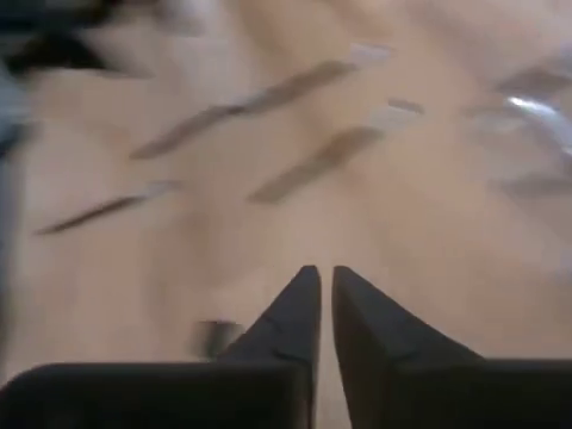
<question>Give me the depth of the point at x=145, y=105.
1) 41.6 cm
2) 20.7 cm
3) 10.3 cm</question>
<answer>1)</answer>
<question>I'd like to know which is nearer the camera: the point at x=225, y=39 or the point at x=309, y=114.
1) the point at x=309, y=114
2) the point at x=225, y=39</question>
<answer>1)</answer>
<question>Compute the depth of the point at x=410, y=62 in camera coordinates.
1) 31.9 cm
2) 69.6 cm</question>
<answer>1)</answer>
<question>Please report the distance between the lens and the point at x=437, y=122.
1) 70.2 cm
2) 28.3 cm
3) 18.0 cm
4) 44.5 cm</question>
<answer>2)</answer>
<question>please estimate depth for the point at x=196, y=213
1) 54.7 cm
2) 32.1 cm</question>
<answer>2)</answer>
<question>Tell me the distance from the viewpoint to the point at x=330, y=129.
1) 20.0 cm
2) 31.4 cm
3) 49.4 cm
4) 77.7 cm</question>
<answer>2)</answer>
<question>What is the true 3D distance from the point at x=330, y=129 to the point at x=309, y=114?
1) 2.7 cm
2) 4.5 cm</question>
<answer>1)</answer>
